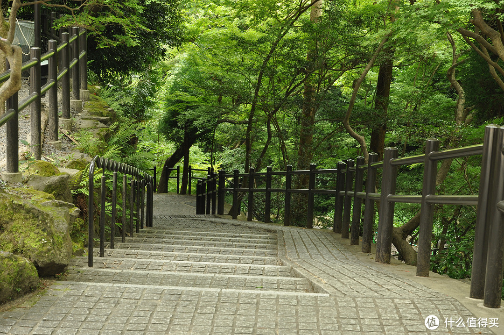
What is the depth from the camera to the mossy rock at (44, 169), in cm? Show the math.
Opposite edges: (29, 165), (59, 172)
Actual size across the line of sight ≈ 36.0 cm
Size in pixels = √((59 - 29)² + (172 - 165)²) = 31 px
Focal length ≈ 420 px
Distance from the camera = focal length · actual size / size in pixels = 420 · 36.0 / 31 = 487.7 cm
